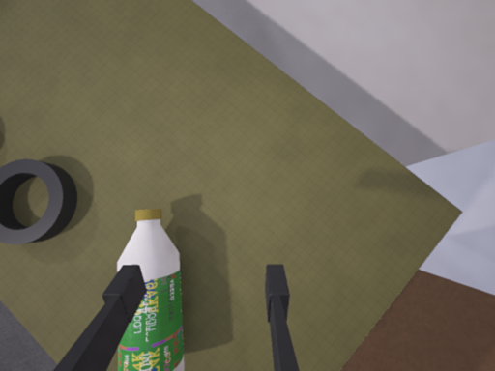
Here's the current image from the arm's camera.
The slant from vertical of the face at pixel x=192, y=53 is 90 deg.
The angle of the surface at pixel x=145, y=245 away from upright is 57 deg.
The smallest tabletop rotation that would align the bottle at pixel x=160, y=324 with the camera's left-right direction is 85 deg.
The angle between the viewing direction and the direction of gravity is 7 deg.
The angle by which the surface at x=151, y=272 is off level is 28 deg.
